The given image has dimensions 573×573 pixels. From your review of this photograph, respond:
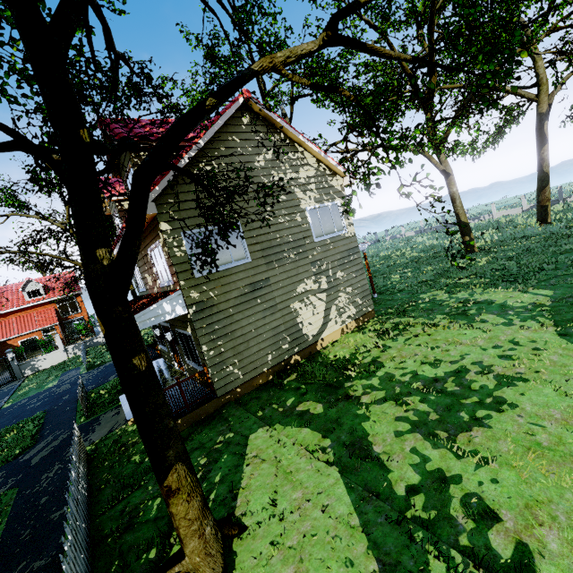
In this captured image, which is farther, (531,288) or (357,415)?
(531,288)

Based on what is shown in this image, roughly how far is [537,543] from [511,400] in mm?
2979

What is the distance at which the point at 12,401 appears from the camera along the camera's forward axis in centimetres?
1761

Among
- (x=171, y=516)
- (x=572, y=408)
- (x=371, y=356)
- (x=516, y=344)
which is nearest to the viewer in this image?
(x=171, y=516)

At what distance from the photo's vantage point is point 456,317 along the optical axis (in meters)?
10.6

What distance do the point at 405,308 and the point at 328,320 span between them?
4.16 m

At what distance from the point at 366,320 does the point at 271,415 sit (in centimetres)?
692

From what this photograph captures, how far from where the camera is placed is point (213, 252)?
6.68 m

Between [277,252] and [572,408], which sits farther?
[277,252]

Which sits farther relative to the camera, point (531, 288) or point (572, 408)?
point (531, 288)

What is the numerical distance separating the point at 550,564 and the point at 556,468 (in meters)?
1.37

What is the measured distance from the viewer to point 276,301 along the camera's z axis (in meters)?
10.3

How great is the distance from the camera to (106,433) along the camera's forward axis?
9516mm

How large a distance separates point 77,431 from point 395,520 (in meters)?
8.80

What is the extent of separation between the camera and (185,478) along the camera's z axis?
3.97 m

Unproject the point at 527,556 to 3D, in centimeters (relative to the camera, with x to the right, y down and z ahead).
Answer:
(283, 317, 336)

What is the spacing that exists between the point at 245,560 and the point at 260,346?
592 cm

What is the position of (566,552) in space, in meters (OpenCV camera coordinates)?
(3.22, 3.06, 3.29)

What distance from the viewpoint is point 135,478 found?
6.82m

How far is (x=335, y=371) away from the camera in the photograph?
9117 mm

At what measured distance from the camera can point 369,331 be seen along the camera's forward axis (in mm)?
11695

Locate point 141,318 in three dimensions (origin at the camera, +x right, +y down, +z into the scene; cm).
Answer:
(-395, 86, 777)

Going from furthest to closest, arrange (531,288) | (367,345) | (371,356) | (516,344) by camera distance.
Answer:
1. (531,288)
2. (367,345)
3. (371,356)
4. (516,344)
